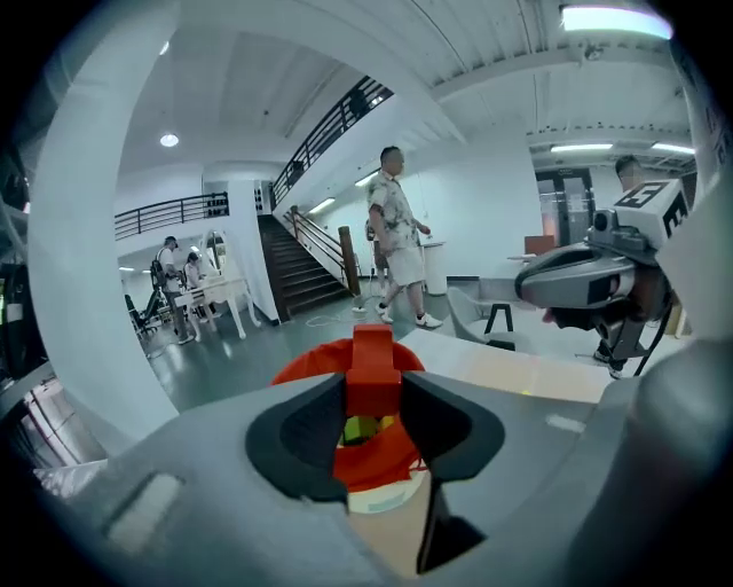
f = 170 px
Is the hall located at x=395, y=236 more than 110 centimetres from where the picture was taken? Answer: yep
Point x=388, y=153: how much farther than the bucket located at x=306, y=365? Tell me briefly. Answer: By about 107 centimetres.
Of point x=408, y=233 and point x=339, y=185, which has the smaller depth? Answer in a sentence. Answer: That's point x=408, y=233.
